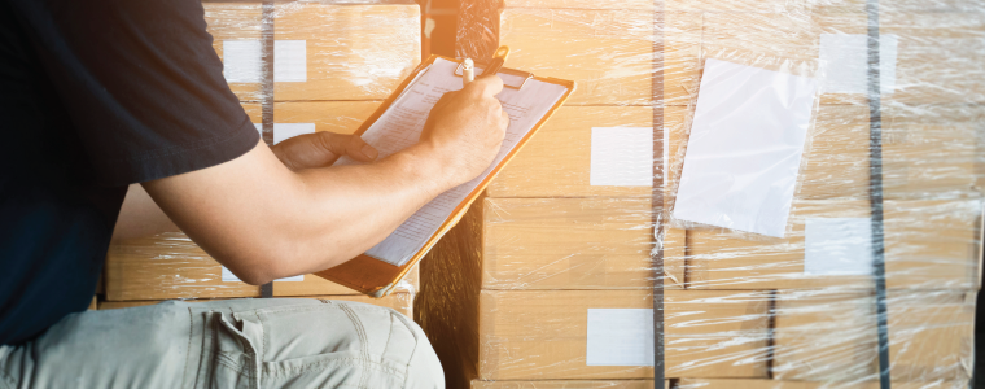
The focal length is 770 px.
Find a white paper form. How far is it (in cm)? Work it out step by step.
Position in the image: (411, 129)
Opposite edges: (367, 253), (533, 79)
Size in the image = √((533 − 367)² + (253 − 79)²) = 240 px
Physical size ≈ 29.8 cm
Distance from the camera = focal length × physical size / size in the image = 770 × 29.8 / 240 = 95.6 cm
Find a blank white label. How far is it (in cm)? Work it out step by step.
Position in the image: (744, 148)
Opposite edges: (725, 227), (764, 69)
Size in the image = √((764 − 725)² + (227 − 69)²) = 163 px
Physical size ≈ 24.1 cm
Distance from the camera = focal length × physical size / size in the image = 770 × 24.1 / 163 = 113.8 cm
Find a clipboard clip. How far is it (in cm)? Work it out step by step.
Position in the image: (503, 71)
Opposite edges: (459, 62), (532, 78)
Size in the image = √((532 − 459)² + (78 − 62)²) = 75 px
Physical size ≈ 9.4 cm
Distance from the camera = focal length × physical size / size in the image = 770 × 9.4 / 75 = 96.5 cm
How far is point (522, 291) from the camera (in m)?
1.195
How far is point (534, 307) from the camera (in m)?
1.201
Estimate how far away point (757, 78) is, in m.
1.135
